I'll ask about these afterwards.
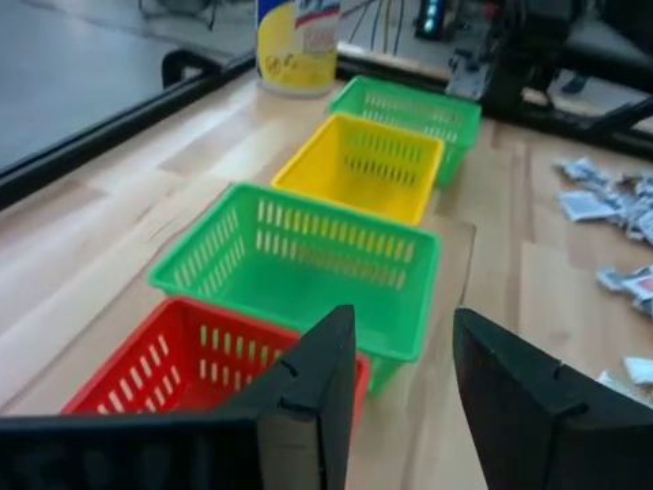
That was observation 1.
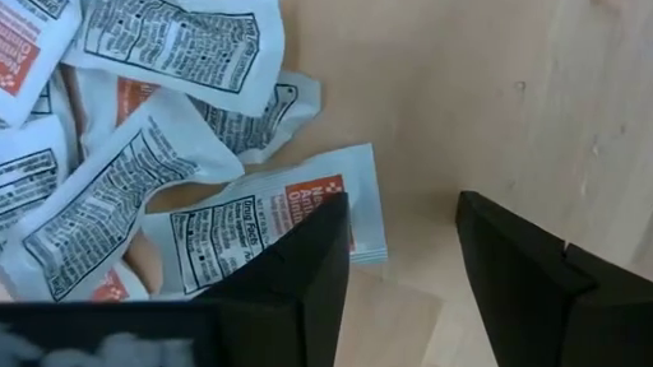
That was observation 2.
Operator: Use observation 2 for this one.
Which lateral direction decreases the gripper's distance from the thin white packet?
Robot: Left
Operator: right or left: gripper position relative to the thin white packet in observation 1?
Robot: Left
